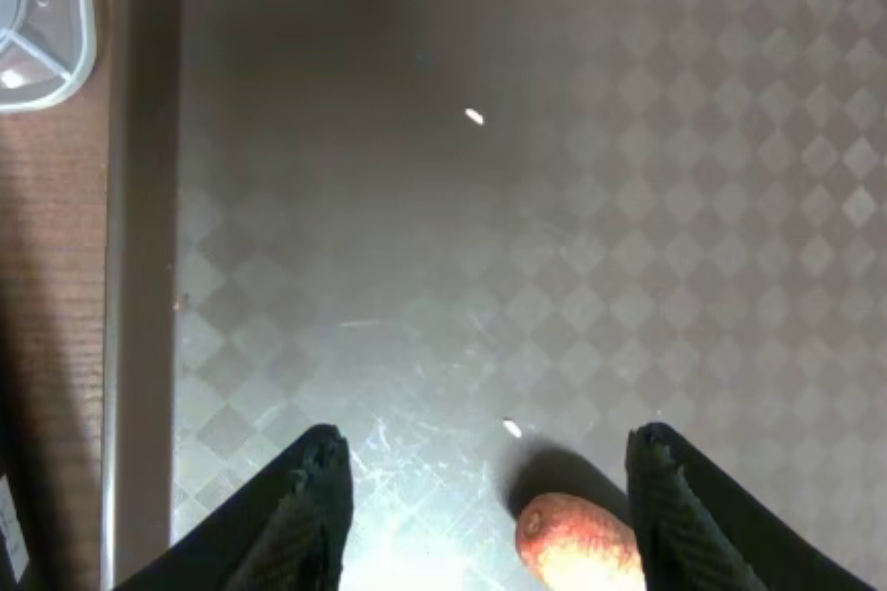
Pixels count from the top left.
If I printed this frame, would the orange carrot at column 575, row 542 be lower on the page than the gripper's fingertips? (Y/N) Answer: Y.
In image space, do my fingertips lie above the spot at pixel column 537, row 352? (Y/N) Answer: N.
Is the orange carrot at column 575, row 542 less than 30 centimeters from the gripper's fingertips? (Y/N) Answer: Y.
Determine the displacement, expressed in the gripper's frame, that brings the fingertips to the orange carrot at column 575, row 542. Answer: Right: 2.8 centimeters / down: 9.9 centimeters / forward: 6.4 centimeters.
